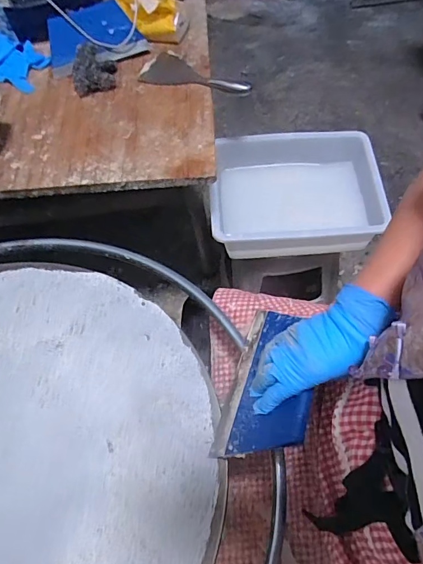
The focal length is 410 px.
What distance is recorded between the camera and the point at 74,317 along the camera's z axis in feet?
1.912

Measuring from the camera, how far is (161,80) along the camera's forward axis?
2.826ft

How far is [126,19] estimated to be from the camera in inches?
36.08

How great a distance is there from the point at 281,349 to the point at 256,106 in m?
1.398

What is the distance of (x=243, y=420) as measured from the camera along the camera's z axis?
456mm

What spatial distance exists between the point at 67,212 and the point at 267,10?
1449mm

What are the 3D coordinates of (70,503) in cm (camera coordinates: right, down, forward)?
(-15.7, 25.4, 46.2)

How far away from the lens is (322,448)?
0.499 meters

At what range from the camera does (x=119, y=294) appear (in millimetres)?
592

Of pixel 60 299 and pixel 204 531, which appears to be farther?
pixel 60 299

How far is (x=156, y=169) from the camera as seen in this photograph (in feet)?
2.414

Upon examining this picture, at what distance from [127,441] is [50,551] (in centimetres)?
13.5

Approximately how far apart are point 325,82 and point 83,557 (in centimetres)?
175.1

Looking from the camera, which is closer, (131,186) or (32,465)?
(32,465)

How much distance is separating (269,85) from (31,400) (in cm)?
156.2

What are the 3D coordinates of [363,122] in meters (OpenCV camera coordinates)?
(0.577, -0.580, 1.519)

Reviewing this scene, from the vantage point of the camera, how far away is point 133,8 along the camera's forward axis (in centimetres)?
90.3

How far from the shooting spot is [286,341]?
1.386ft

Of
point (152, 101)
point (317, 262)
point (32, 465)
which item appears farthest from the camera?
point (317, 262)

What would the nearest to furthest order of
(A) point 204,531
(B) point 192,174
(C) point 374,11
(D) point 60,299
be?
(A) point 204,531
(D) point 60,299
(B) point 192,174
(C) point 374,11

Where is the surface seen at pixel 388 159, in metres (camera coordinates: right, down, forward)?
(0.637, -0.423, 1.426)

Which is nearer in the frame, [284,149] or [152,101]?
[152,101]

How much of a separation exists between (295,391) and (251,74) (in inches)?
65.76
